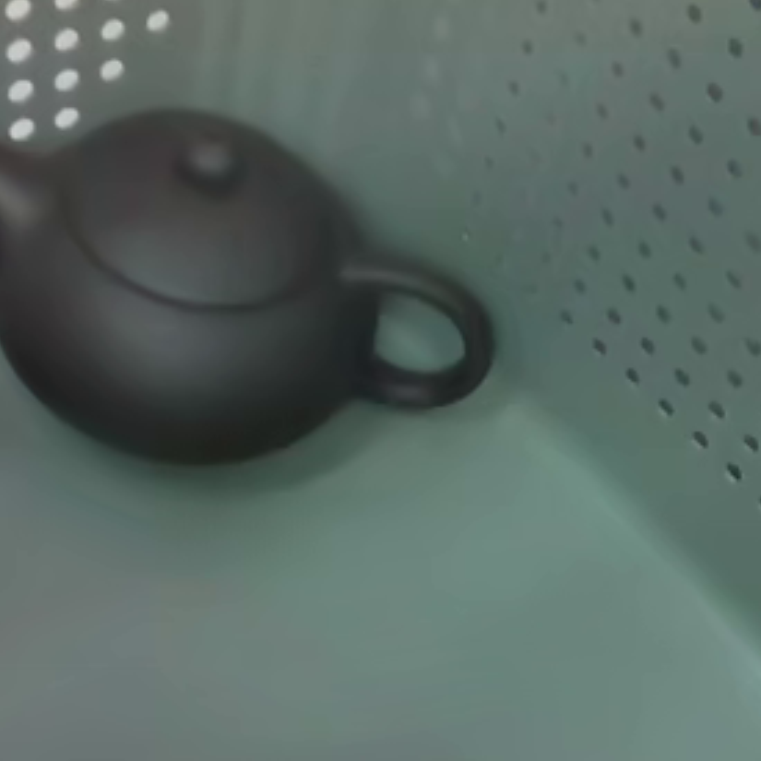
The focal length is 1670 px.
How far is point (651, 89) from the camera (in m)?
0.309
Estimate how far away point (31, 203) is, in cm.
32.2
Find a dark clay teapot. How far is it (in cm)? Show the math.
Location: (186, 291)
Edges: (203, 114), (248, 454)
Size in pixels = sqrt((248 - 203)**2 + (454 - 114)**2) = 343 px
Real size ~ 6.8 cm
Depth = focal length * real size / size in pixels = 1670 * 6.8 / 343 = 33.1 cm
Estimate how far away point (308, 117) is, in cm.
37.0
